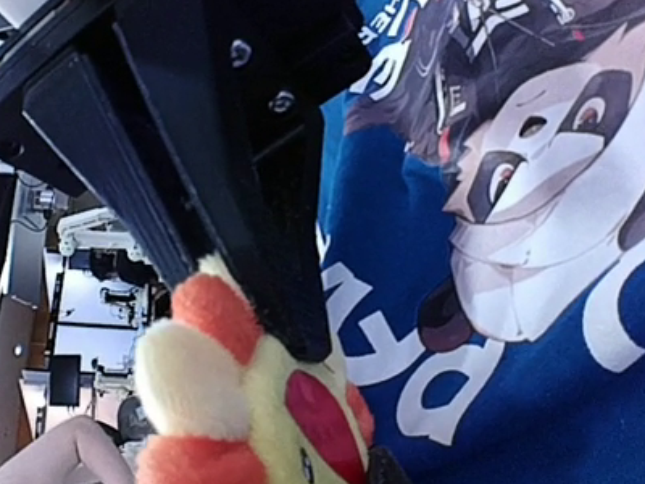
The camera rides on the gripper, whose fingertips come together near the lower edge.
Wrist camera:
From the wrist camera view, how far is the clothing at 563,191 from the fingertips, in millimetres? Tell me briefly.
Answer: Around 105 millimeters to the clothing at 563,191.
